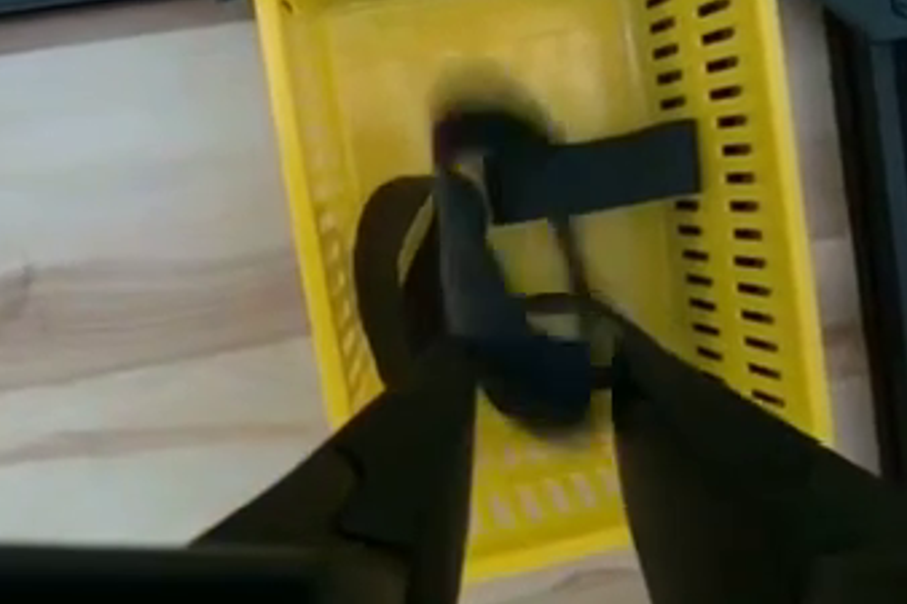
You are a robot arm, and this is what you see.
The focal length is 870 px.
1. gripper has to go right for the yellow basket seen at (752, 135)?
Yes.
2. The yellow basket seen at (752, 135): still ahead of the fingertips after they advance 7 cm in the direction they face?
Yes.
